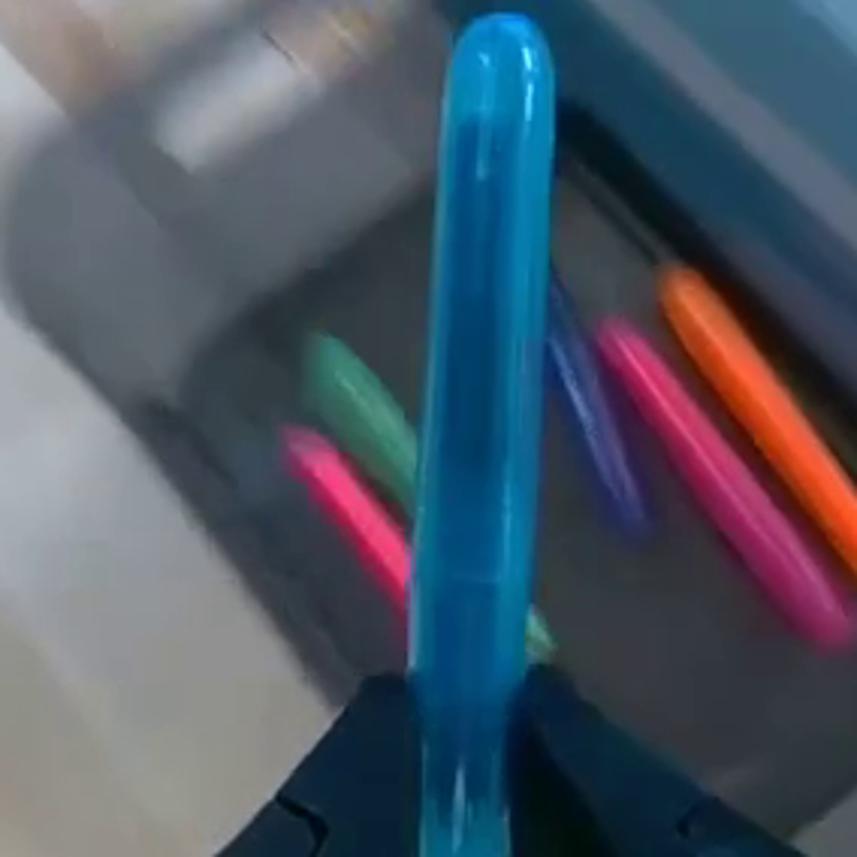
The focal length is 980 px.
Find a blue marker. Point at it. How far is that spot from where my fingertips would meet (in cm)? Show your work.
Where the fingertips would meet: at (469, 713), depth ≈ 10.9 cm
Blue marker: at (475, 360), depth ≈ 9.4 cm
Ahead = object depth - fingertip depth = 9.4 - 10.9 = -1.5 cm
Right of the fingertips ≈ -0.1 cm
Down from the fingertips ≈ -3.6 cm
Straight-line distance = sqrt(ahead^2 + right^2 + down^2) = sqrt((-1.5)^2 + (-0.1)^2 + (-3.6)^2) = 3.9 cm
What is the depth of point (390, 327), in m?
0.24
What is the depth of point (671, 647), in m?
0.22
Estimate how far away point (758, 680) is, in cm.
21.3
